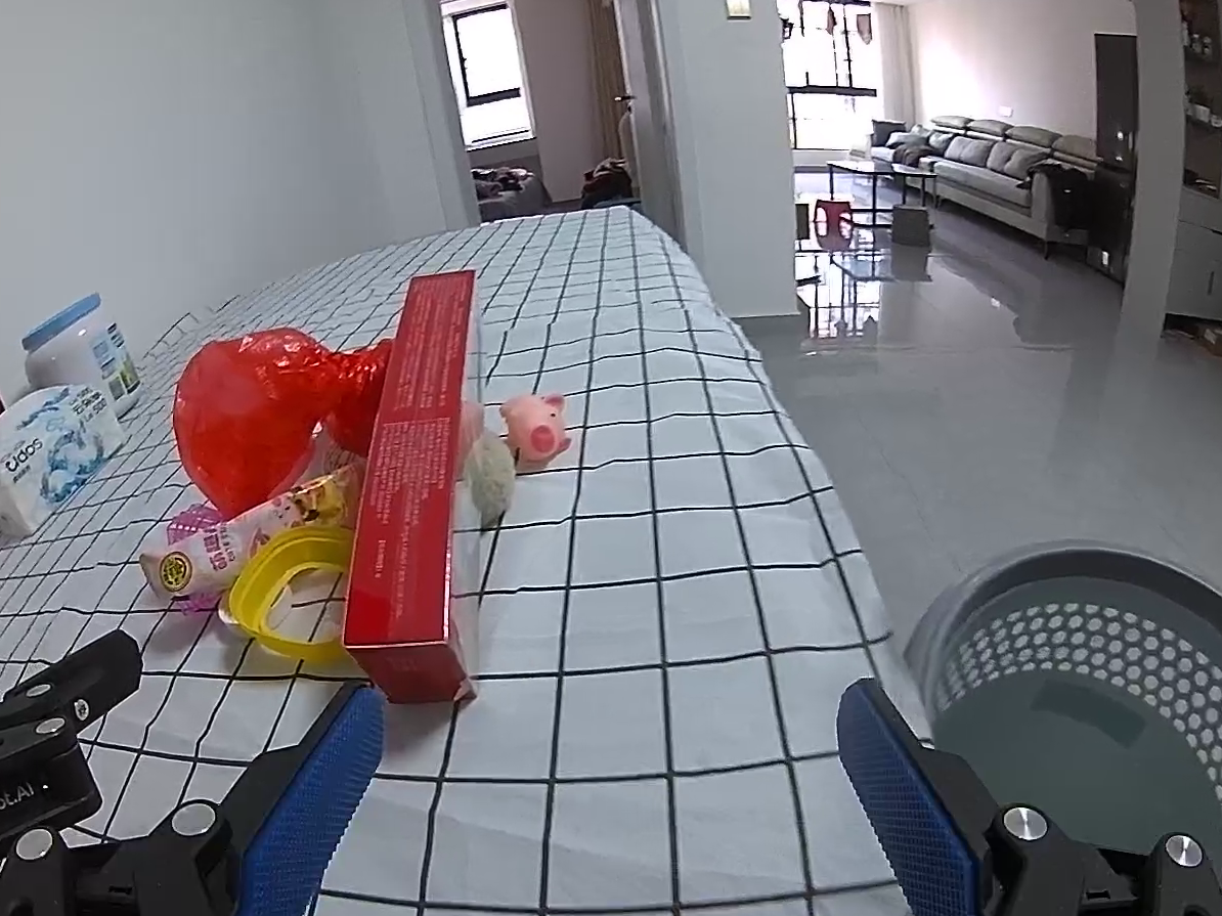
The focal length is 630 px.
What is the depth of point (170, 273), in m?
0.861
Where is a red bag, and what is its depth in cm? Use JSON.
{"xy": [251, 401], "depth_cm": 26.0}
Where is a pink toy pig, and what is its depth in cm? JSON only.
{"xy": [535, 425], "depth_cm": 33.3}
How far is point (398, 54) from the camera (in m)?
1.637
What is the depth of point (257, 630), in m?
0.245
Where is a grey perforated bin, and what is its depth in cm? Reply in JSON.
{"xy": [1104, 688], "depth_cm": 29.7}
